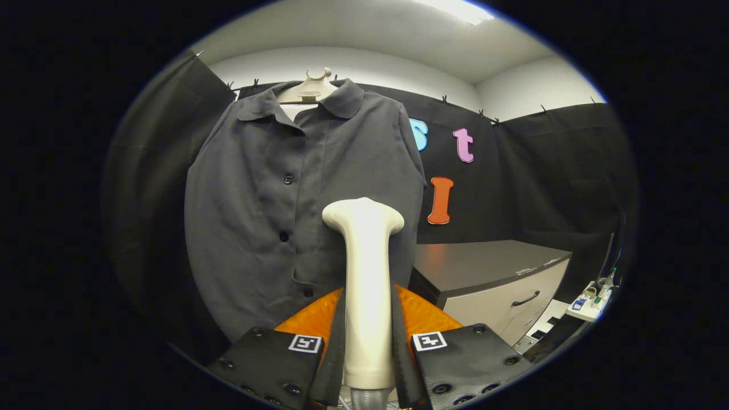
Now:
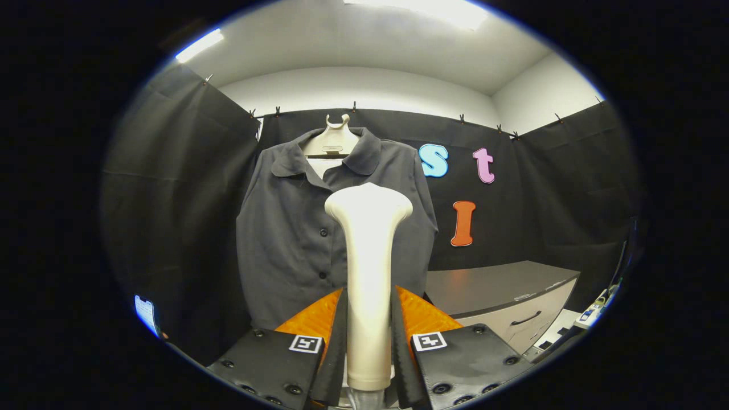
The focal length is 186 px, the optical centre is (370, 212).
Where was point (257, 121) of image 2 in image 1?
[233, 93]
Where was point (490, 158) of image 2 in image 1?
[470, 139]
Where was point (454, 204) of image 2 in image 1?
[432, 179]
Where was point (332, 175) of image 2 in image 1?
[305, 117]
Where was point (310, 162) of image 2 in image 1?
[281, 106]
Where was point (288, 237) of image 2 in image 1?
[244, 188]
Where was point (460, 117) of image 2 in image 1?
[443, 98]
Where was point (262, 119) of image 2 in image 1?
[238, 92]
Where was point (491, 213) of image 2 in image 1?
[468, 192]
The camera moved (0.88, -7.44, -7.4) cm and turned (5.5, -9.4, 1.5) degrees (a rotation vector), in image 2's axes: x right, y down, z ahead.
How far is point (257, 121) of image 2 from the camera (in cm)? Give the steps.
Same point in image 1: (233, 93)
Lens distortion: too large to triangulate
Depth ≈ 107.0 cm
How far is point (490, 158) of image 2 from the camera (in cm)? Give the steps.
Same point in image 1: (470, 139)
Lens distortion: too large to triangulate
Depth ≈ 110.2 cm
